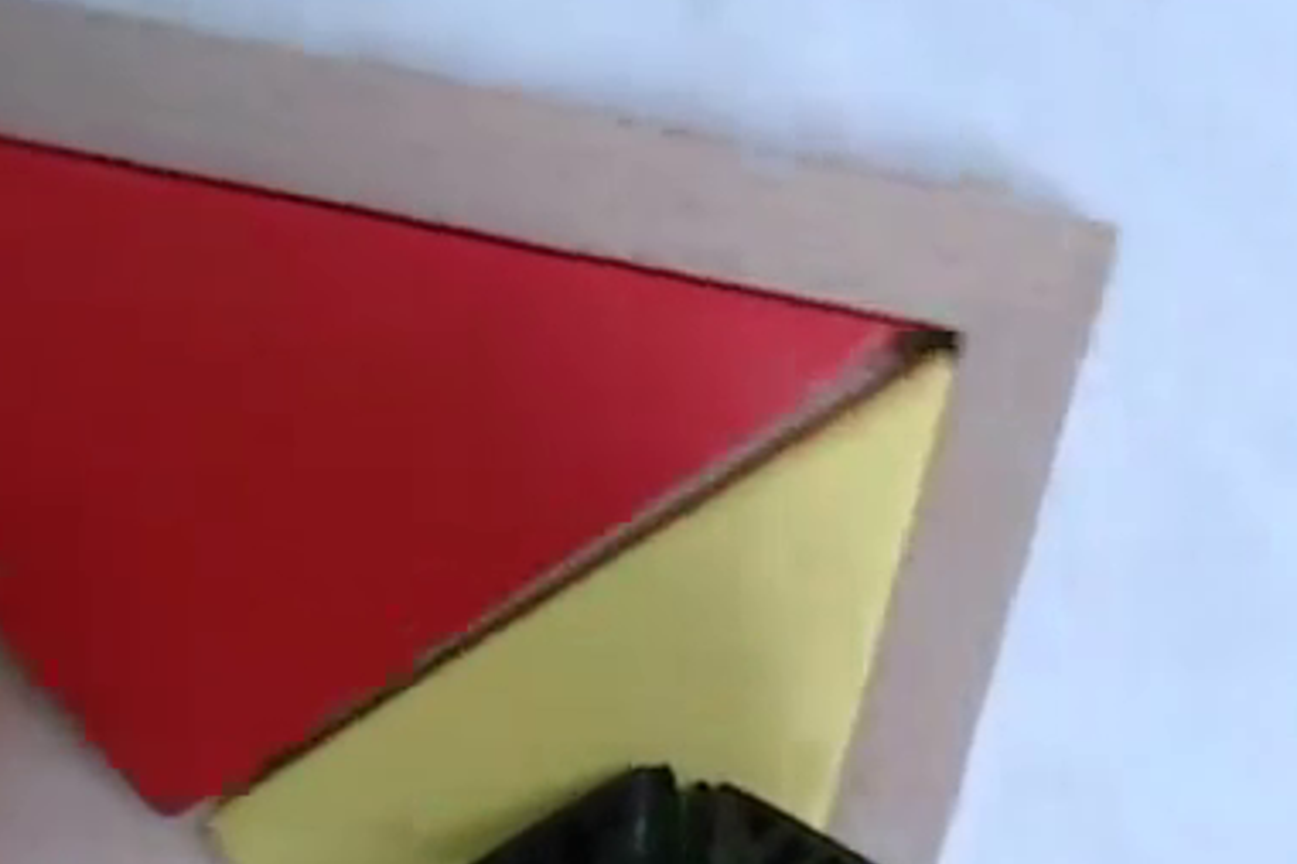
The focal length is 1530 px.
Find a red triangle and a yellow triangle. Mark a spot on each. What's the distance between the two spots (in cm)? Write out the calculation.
Red triangle: pixel (237, 445), depth ≈ 11.1 cm
Yellow triangle: pixel (715, 650), depth ≈ 11.5 cm
Gap across the image ≈ 3.7 cm
Depth gap = 11.5 − 11.1 = 0.4 cm
Total distance = √(gap across the image² + depth gap²) = √(3.7² + 0.4²) = 3.7 cm
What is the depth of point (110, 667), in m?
0.115
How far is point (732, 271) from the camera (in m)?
0.109
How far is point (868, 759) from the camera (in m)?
0.118
